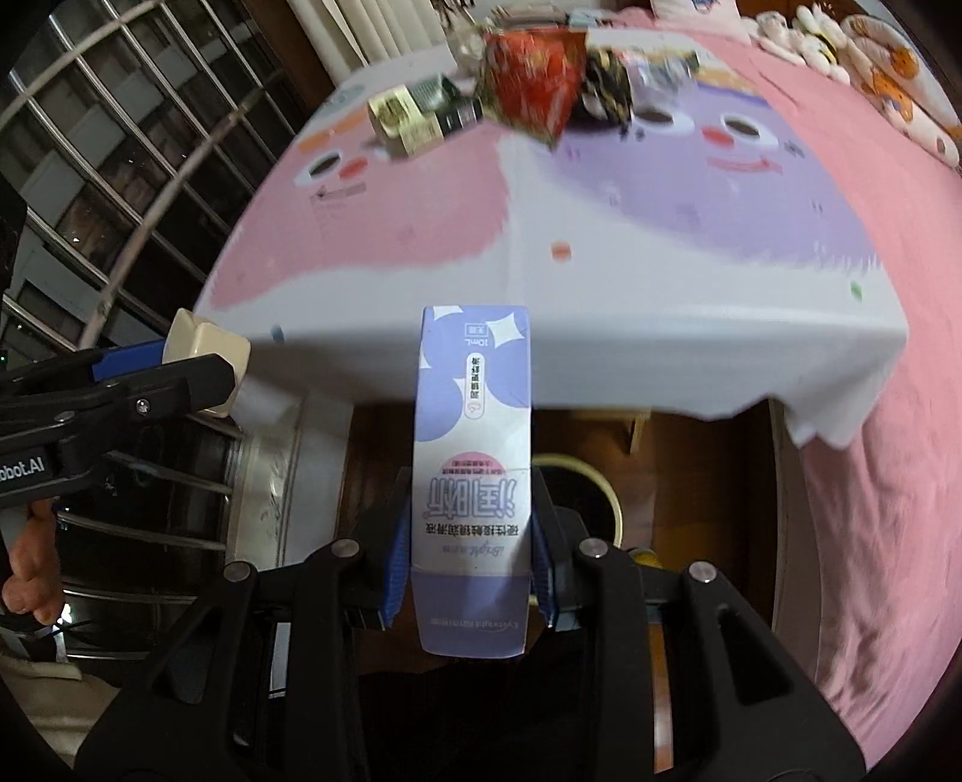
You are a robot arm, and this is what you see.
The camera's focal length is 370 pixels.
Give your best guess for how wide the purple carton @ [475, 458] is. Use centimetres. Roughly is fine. I'd estimate 3 cm.
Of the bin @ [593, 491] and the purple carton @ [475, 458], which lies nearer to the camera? The purple carton is in front.
